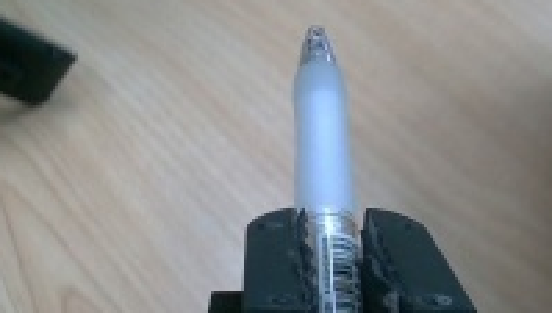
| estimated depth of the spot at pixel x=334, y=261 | 10 centimetres |
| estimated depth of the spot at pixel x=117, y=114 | 22 centimetres |
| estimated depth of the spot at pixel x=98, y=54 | 25 centimetres |
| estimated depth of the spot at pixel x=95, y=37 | 25 centimetres |
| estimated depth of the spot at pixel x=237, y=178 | 20 centimetres |
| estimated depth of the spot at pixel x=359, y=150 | 21 centimetres |
